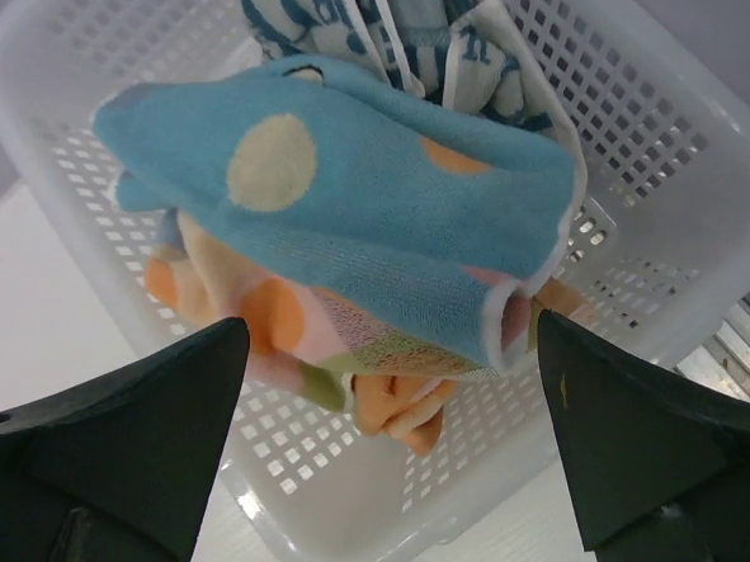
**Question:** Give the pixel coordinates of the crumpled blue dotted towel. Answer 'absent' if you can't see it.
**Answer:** x=381, y=207

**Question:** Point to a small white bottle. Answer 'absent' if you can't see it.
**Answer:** absent

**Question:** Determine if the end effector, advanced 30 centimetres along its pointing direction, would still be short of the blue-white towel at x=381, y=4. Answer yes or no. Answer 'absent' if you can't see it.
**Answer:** no

